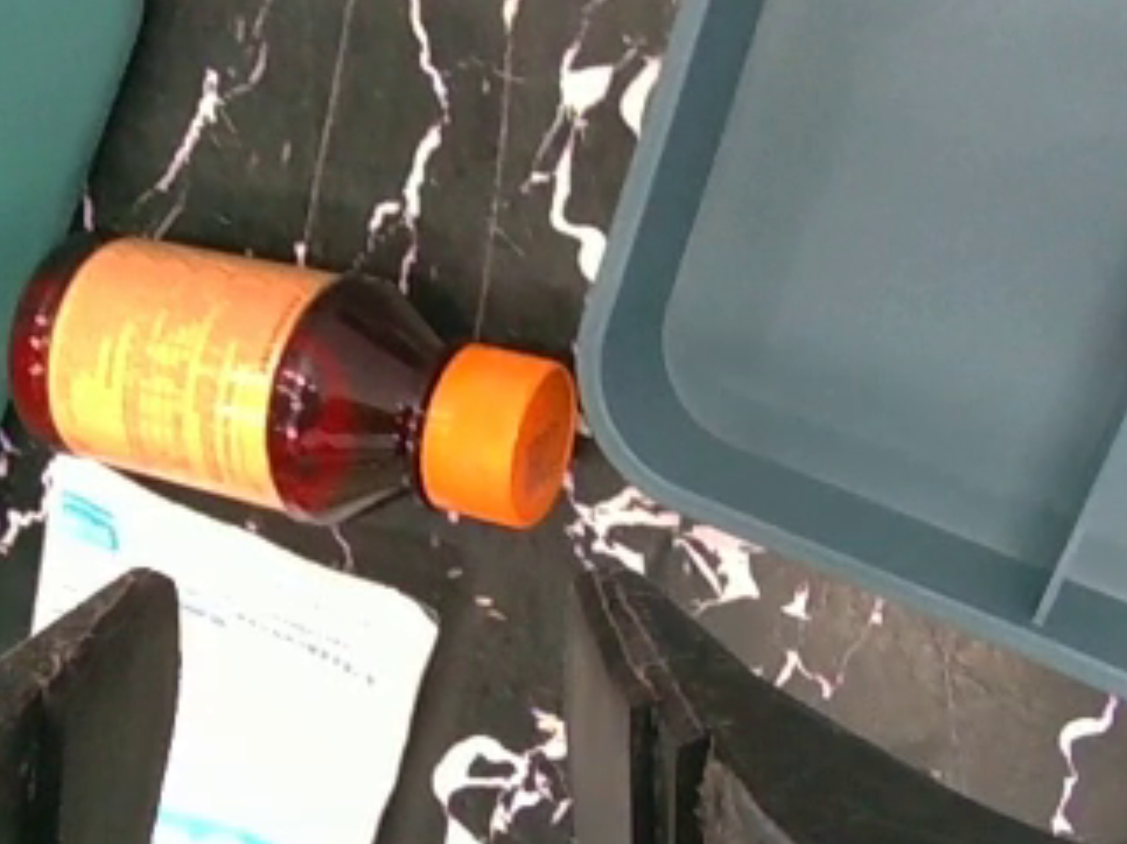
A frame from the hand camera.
* **true width of the bottle at <288, 390>:** 4.1 cm
* **the bottle at <288, 390> max extent:** 10.2 cm
* **Euclidean the bottle at <288, 390>–the orange cap at <498, 411>:** 3.5 cm
